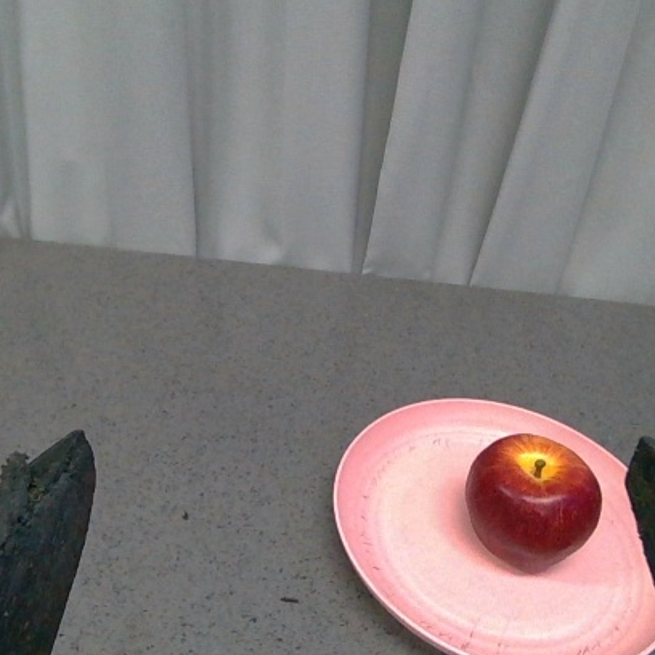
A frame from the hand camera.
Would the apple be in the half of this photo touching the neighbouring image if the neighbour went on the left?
No
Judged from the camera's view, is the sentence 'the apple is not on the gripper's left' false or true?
True
